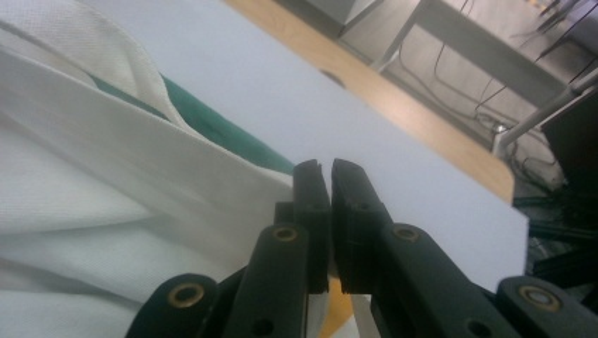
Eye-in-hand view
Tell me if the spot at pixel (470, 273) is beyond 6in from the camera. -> yes
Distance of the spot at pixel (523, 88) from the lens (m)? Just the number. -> 1.391
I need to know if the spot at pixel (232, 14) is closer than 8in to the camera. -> no
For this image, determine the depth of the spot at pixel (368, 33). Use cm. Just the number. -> 177.6
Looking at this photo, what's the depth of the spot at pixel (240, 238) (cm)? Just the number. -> 12.7
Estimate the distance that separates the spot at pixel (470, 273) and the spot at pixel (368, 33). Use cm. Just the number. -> 178.2
